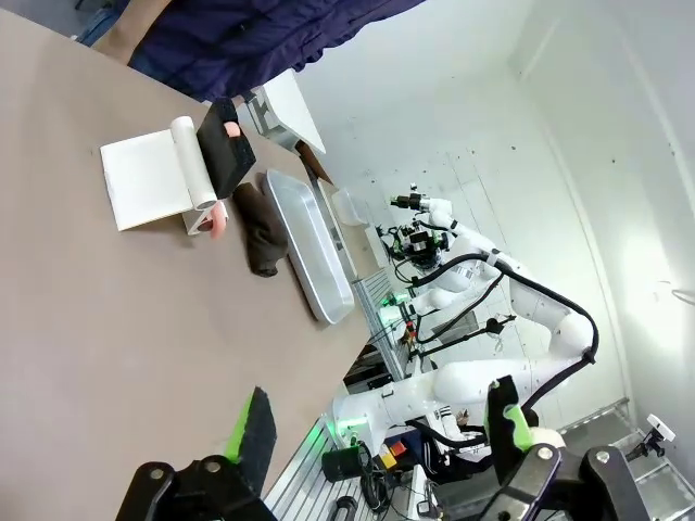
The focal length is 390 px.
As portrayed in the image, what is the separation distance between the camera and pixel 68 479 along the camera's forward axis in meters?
0.222

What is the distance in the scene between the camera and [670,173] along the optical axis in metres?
1.757

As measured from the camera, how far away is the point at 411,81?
316.6cm

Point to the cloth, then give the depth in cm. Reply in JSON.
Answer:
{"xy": [260, 227], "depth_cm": 65.6}

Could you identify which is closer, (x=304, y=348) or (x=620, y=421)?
(x=304, y=348)

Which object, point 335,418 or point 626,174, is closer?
point 335,418

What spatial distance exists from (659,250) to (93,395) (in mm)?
3125

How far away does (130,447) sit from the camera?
29.2 centimetres

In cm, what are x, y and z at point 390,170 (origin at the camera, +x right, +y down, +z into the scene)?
(48.5, -93.8, 367.0)

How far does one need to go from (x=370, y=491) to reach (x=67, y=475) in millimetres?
878

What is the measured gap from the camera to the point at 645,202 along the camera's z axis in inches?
84.25

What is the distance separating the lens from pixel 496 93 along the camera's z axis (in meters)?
3.316

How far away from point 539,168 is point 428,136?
3.629 ft

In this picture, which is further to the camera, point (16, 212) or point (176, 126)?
point (176, 126)

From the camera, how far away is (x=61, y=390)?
0.249 m

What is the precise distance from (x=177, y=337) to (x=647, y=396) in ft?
13.417

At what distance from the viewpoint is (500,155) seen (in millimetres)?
3393

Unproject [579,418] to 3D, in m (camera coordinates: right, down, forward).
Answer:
(2.560, 1.596, 3.463)
